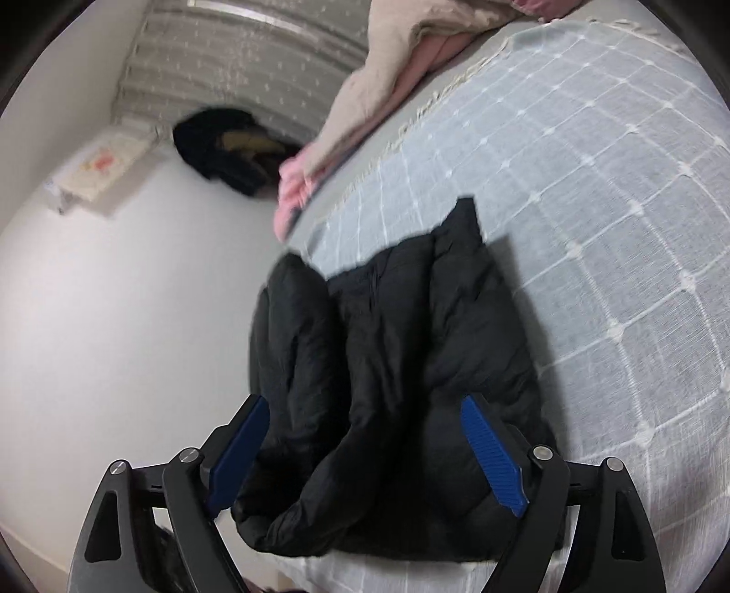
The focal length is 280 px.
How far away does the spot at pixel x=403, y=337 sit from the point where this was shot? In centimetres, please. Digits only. 17.7
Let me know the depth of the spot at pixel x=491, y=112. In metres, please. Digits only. 0.250
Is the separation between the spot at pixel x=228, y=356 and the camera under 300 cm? yes
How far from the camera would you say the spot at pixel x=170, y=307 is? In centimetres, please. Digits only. 116.0
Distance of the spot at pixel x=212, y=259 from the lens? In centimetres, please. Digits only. 142.7
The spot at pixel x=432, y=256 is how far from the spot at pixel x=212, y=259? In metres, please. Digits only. 1.558
